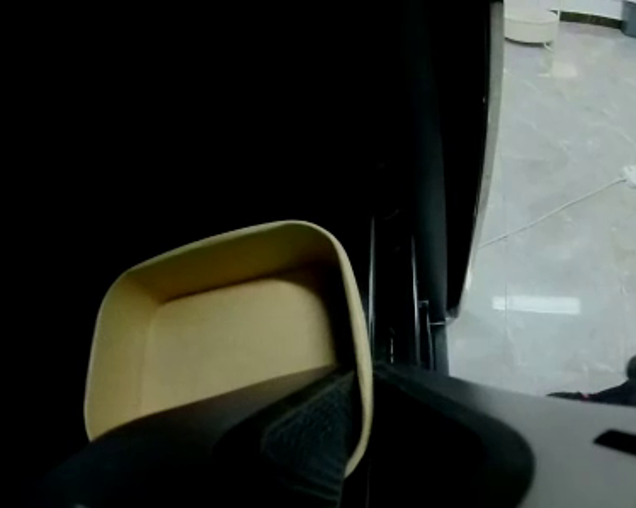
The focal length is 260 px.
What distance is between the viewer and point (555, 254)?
662mm

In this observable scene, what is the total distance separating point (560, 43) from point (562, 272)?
1.909 meters

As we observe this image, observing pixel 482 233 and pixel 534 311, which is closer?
pixel 534 311

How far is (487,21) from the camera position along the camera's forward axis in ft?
0.318

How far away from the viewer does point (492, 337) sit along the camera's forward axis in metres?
0.670

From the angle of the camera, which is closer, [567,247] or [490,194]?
[567,247]

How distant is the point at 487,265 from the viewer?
763mm

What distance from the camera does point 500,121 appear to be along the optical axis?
3.199 ft

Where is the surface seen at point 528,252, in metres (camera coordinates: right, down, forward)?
(0.715, 0.001, 0.711)

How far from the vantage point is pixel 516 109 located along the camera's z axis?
966 millimetres

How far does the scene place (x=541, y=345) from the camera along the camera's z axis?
0.587 m

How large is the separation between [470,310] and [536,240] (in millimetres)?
358

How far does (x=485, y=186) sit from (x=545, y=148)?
3.508 feet

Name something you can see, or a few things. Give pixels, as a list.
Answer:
- beige container [221, 325]

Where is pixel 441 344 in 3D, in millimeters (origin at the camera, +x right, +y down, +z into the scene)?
(377, 287, 723)

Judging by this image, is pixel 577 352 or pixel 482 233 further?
pixel 482 233

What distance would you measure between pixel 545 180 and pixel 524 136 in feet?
0.912

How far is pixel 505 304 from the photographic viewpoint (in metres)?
0.687
